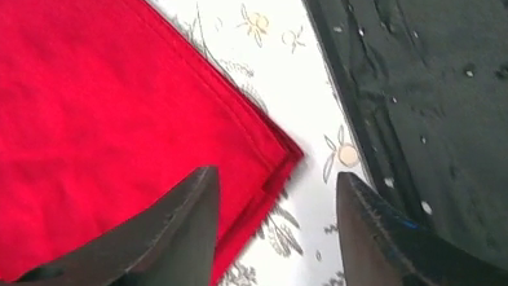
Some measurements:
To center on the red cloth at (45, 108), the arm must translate left.
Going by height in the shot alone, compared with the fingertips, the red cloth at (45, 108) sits higher.
